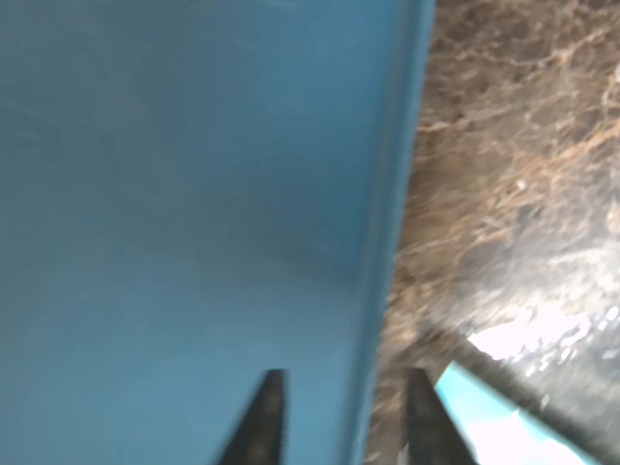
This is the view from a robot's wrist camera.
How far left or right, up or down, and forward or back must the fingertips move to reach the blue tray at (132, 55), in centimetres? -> left by 6.9 centimetres, up by 7.1 centimetres, forward by 5.9 centimetres
